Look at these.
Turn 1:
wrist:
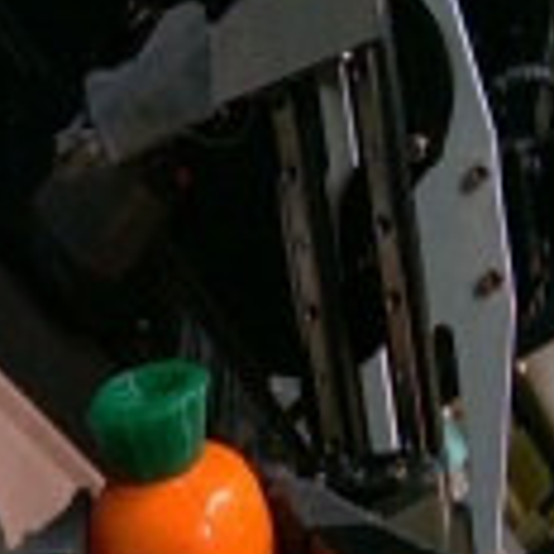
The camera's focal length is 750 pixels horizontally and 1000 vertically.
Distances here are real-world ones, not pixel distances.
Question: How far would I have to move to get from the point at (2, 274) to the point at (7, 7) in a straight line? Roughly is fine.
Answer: I get 20 cm.

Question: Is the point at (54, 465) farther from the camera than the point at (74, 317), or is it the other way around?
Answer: The point at (74, 317).

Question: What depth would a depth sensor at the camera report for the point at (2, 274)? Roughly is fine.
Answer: It's roughly 53 cm from the lens.

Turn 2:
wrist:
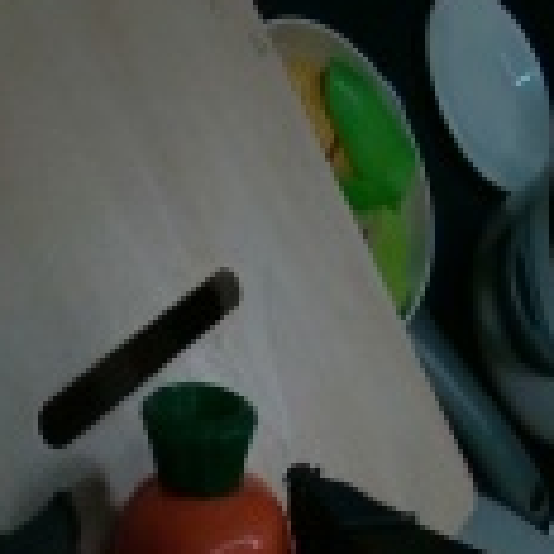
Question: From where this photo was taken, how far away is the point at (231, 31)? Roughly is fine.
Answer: About 21 cm.

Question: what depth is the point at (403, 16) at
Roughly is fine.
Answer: Looks like 46 cm.

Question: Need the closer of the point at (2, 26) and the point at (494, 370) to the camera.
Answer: I'd say the point at (2, 26).

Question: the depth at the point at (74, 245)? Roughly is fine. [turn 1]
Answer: About 57 cm from the camera.

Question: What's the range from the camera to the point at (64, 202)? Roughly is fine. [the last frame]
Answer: About 17 cm from the camera.

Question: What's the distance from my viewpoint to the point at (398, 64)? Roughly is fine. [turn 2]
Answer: About 44 cm from the camera.

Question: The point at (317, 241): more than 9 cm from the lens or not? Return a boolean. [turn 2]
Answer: True

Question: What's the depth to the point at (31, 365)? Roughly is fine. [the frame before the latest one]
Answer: About 51 cm.

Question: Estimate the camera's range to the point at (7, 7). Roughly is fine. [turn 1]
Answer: I'd estimate 64 cm.

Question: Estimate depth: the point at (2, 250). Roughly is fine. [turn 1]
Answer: 55 cm.

